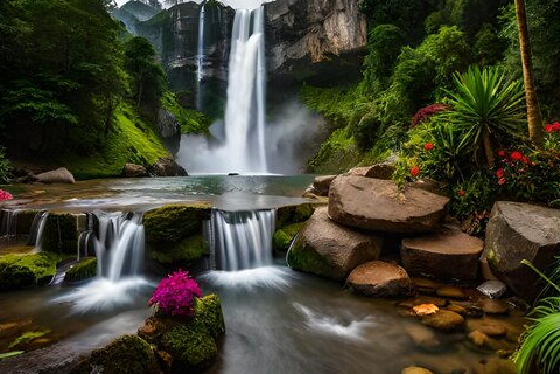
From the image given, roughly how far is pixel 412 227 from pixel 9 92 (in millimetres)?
18456

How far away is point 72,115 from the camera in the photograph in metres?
16.0

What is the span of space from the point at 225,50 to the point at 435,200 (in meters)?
40.8

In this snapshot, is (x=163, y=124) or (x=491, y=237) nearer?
(x=491, y=237)

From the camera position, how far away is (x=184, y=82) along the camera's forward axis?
42541 mm

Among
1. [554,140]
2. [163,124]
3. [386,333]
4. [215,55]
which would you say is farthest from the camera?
[215,55]

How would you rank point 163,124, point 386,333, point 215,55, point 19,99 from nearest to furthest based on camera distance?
point 386,333 < point 19,99 < point 163,124 < point 215,55

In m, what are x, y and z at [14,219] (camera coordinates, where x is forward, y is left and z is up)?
(6.12, 4.87, -0.55)

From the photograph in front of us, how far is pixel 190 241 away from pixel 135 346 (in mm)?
3180

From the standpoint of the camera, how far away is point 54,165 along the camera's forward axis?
16.2m

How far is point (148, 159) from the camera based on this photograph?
22276 mm

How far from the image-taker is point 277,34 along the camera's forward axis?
34499 mm

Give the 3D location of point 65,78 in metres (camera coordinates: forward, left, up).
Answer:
(16.22, 10.98, 5.70)

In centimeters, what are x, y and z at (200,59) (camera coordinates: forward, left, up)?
(4115, 1089, 1800)

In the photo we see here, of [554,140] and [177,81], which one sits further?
[177,81]

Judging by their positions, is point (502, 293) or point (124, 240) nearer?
point (502, 293)

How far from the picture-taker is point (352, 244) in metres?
4.67

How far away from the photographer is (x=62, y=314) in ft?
13.2

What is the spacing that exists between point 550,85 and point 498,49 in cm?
399

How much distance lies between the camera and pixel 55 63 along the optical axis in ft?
54.8

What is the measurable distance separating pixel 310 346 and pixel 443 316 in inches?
62.1

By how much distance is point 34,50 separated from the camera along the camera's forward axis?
52.3 feet

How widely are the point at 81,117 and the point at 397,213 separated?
62.6ft
